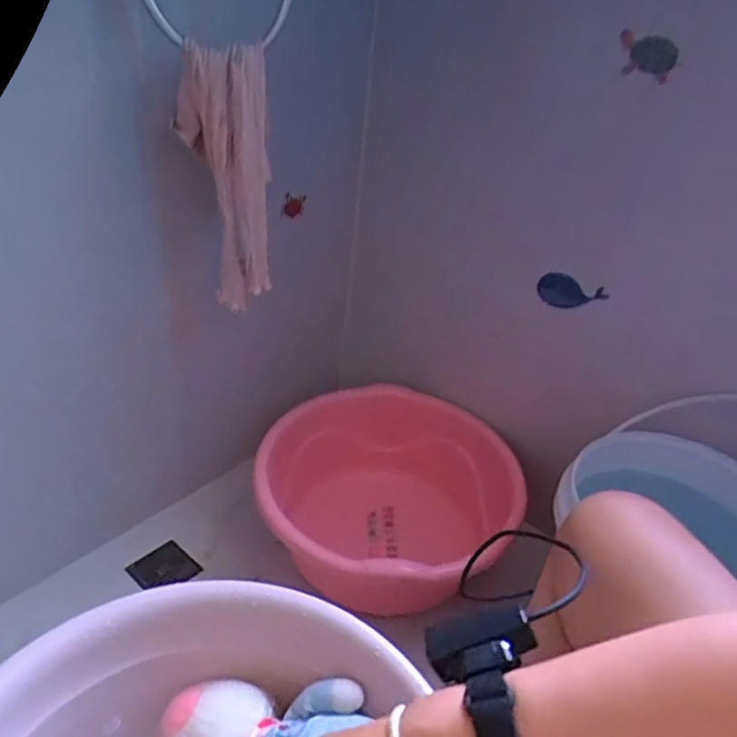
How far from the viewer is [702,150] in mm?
564

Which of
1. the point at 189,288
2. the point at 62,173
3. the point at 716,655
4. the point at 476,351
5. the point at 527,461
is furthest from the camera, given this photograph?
the point at 527,461

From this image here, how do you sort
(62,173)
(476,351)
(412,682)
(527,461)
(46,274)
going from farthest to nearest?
(527,461) > (476,351) > (46,274) > (62,173) > (412,682)

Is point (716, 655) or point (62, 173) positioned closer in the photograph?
point (716, 655)

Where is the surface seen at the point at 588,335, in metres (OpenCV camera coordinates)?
(0.399, -0.060, 1.124)

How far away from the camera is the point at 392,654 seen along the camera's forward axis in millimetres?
533

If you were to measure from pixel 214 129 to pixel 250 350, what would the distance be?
2.235 ft

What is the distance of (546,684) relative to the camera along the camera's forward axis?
0.356m

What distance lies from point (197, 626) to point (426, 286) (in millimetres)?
793

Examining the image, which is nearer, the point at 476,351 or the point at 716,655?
the point at 716,655

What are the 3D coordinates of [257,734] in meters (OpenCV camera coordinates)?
(-0.094, 0.309, 0.522)

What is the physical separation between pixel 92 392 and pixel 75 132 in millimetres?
471

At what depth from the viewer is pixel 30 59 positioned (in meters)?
0.770

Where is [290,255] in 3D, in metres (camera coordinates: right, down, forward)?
(-0.152, -0.222, 1.216)

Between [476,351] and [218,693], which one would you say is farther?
[476,351]

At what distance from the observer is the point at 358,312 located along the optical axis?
1.343 meters

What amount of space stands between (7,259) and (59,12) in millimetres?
372

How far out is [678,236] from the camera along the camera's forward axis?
0.783 meters

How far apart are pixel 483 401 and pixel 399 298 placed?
0.342 m

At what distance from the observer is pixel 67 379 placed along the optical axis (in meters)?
1.085

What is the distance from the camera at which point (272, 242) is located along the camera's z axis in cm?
117.9

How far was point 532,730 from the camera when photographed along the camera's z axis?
347 mm

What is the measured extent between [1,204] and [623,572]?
91.6 centimetres
